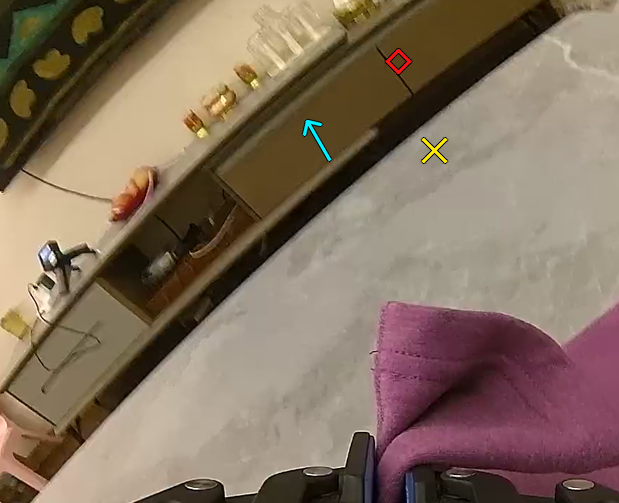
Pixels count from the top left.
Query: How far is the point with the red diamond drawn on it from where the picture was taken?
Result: 140cm.
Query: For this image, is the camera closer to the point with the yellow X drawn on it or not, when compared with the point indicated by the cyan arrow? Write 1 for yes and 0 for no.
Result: 1
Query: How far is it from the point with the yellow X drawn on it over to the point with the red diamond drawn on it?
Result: 105cm.
